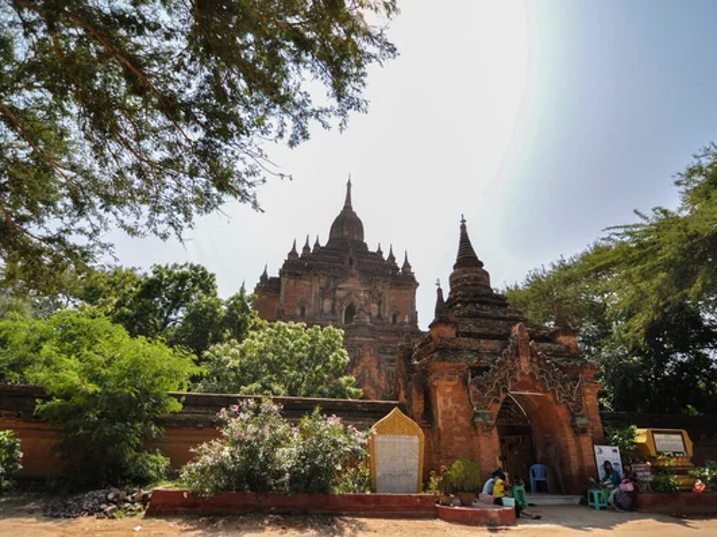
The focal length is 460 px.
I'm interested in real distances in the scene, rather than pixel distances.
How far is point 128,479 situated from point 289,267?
84.9 feet

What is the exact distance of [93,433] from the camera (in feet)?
27.7

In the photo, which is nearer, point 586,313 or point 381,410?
point 381,410

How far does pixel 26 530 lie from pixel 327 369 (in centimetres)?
1232

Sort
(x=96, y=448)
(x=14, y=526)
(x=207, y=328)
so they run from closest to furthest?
(x=14, y=526) → (x=96, y=448) → (x=207, y=328)

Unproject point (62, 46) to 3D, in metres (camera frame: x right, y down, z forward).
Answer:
(-3.71, -2.79, 5.89)

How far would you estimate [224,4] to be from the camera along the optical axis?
5631mm

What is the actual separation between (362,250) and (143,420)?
30.3m

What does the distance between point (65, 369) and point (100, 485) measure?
7.63 ft

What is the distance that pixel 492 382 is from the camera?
36.6 feet

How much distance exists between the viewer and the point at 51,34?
5359mm

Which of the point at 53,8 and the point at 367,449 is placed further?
the point at 367,449

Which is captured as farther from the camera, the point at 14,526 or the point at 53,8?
the point at 14,526

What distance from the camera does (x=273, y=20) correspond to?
5.82m

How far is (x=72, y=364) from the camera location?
30.1 feet

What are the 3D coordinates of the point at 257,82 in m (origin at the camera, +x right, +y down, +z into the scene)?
(-1.41, -2.60, 6.48)

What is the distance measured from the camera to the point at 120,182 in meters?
7.39

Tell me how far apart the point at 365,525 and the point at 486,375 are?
513 centimetres

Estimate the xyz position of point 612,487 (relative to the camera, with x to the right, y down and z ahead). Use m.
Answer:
(5.87, 5.07, 10.40)

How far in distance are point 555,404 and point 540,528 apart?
431 centimetres

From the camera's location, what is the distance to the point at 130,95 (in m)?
6.49

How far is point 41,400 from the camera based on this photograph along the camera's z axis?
388 inches

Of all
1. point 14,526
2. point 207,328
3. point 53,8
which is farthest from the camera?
point 207,328
